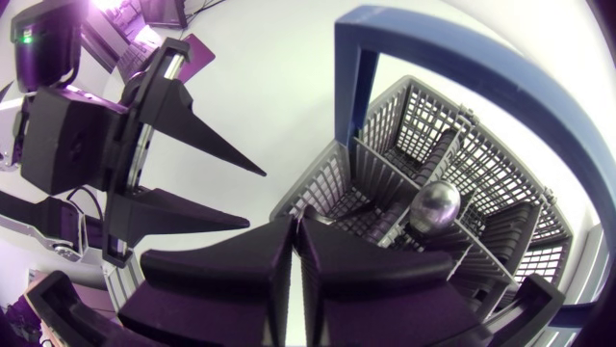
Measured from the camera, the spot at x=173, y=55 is 11.6 centimetres away.
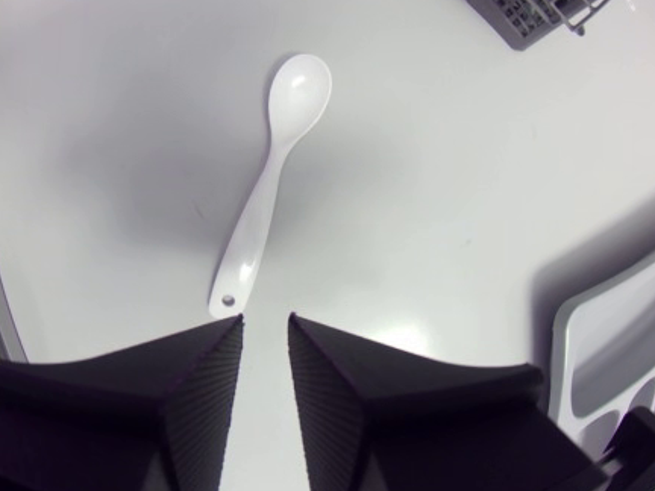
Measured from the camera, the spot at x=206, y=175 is 15.4 centimetres away.
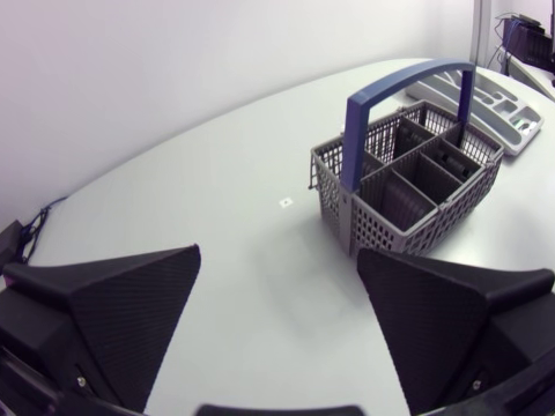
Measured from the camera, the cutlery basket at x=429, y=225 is 21.5 centimetres away.
